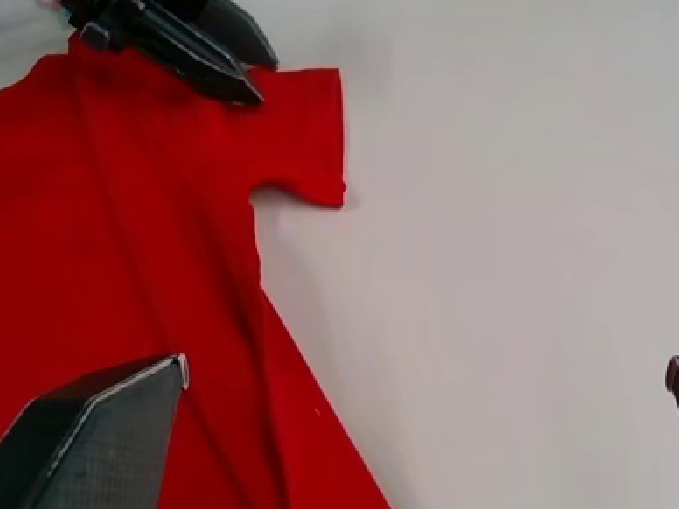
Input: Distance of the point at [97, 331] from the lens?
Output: Approximately 25.7 centimetres.
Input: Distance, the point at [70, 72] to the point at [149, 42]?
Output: Approximately 6.7 centimetres.
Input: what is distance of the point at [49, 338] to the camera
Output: Approximately 25.6 centimetres.
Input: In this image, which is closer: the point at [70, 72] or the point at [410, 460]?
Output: The point at [410, 460].
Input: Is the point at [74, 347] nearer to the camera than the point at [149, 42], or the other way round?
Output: The point at [74, 347].
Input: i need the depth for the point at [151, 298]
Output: Approximately 26.3 centimetres.
